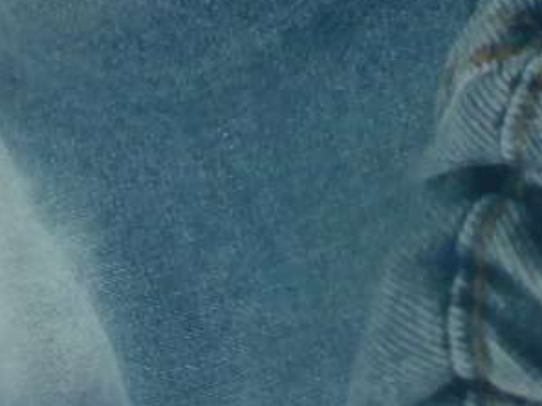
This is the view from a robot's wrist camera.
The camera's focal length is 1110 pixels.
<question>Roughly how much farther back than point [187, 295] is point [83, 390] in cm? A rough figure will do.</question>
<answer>About 5 cm</answer>
